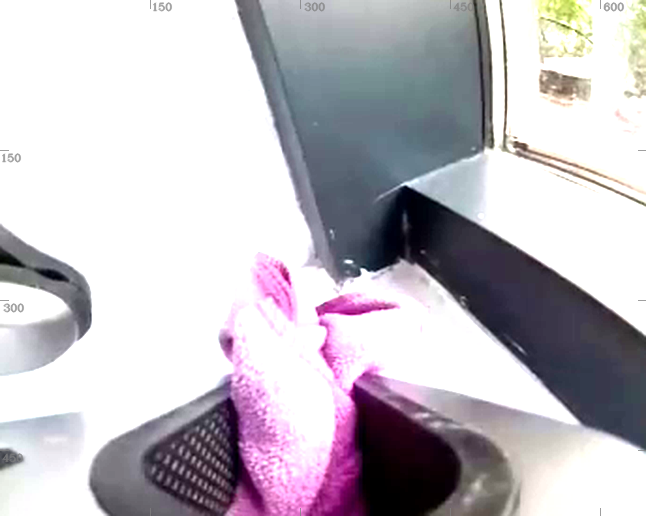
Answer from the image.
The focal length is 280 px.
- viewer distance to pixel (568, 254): 81 millimetres
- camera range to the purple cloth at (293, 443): 66 millimetres
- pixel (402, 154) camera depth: 131 millimetres
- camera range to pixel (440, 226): 127 millimetres
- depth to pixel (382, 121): 117 millimetres
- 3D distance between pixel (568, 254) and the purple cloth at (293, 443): 103 millimetres
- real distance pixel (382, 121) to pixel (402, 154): 21 millimetres
